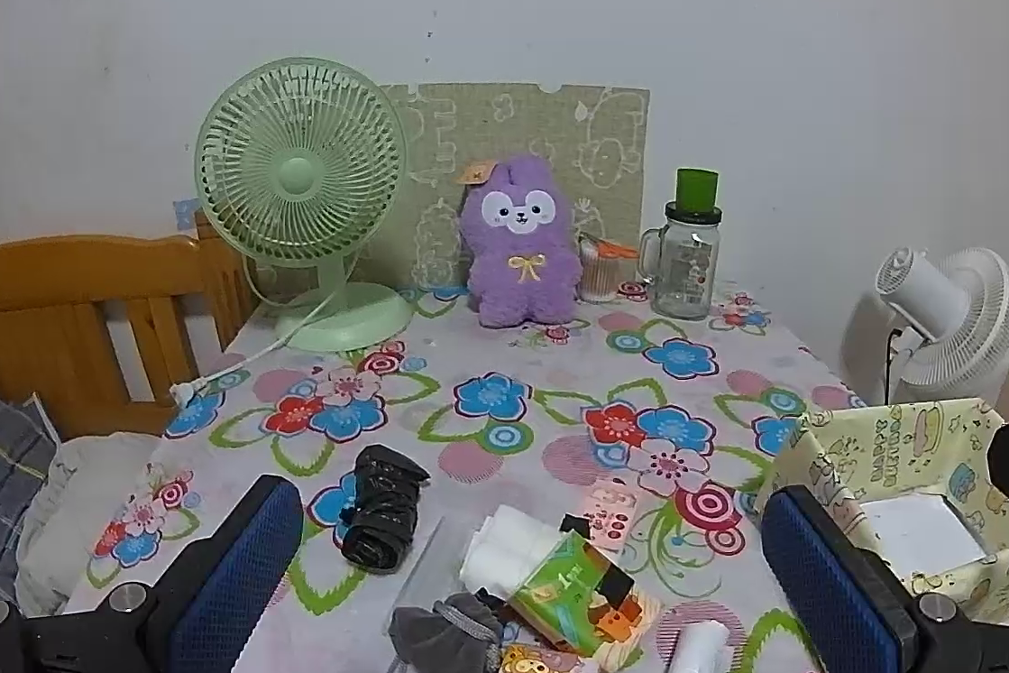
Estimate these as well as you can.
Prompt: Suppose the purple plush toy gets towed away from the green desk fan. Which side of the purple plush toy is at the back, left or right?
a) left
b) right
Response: a

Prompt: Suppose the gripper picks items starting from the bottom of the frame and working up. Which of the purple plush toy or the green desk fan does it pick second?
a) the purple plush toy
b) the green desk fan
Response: b

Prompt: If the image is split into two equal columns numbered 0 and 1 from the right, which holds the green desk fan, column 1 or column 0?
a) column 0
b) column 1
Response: b

